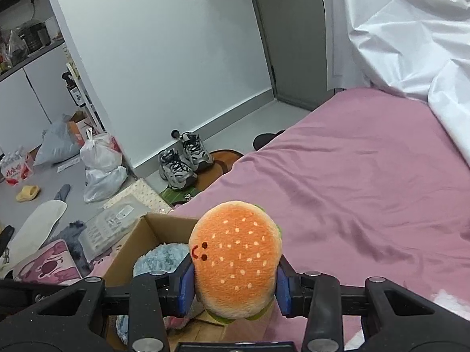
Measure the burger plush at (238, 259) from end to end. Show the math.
True span ≈ 5.1 cm
Endpoints: (228, 202), (248, 317)
Span in the image = √((248 − 228)² + (317 − 202)²) = 117 px
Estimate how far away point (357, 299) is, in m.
0.086
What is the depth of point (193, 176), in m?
1.216
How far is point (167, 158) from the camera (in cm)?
125.3
